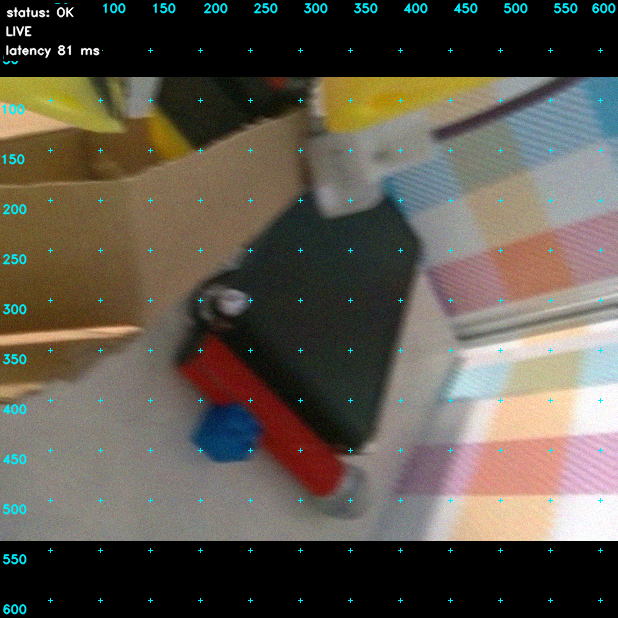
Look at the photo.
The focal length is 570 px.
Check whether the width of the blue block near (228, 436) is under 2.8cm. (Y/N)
N
